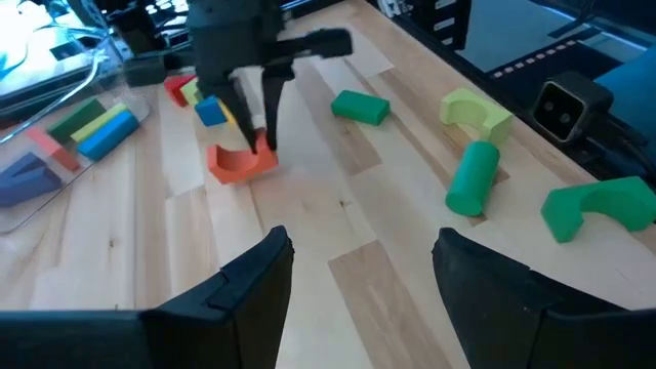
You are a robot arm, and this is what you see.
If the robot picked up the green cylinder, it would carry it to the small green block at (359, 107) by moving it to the left in the frame.
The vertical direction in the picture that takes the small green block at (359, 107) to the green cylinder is down.
